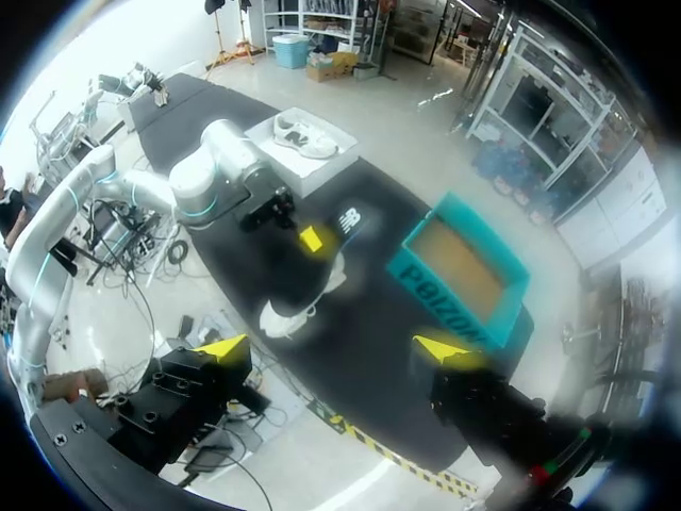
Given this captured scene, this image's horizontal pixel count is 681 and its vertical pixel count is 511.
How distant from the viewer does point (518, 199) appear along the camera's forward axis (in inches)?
70.32

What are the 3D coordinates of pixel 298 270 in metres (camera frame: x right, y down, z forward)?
(-0.060, 0.022, 0.379)

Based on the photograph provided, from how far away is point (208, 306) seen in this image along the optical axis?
1.312m

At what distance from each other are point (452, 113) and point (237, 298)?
351.5 centimetres

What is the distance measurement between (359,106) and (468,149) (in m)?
1.423

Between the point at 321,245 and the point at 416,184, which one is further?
the point at 416,184

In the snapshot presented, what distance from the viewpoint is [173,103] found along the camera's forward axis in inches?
41.89

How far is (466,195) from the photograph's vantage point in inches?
72.23

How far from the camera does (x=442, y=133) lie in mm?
2176

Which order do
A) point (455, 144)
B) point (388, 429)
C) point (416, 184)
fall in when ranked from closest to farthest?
1. point (388, 429)
2. point (416, 184)
3. point (455, 144)

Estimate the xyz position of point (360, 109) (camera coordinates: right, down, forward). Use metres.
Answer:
(0.316, -1.765, 2.231)

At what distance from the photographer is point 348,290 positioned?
63.5 centimetres

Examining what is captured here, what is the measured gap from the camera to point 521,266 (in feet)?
1.751

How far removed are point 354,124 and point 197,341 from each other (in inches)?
95.54

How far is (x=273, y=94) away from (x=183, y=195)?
9.495ft

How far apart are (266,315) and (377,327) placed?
30.1 cm

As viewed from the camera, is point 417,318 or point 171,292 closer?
point 417,318

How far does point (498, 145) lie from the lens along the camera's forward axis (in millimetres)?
1600

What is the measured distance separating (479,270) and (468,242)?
0.110m

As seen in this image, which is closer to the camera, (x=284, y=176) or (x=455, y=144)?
(x=284, y=176)

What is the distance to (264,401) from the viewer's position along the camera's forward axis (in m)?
1.026

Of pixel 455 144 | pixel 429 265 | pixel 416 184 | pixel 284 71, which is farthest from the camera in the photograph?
pixel 284 71

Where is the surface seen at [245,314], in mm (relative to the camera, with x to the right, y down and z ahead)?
(-251, 161, 592)
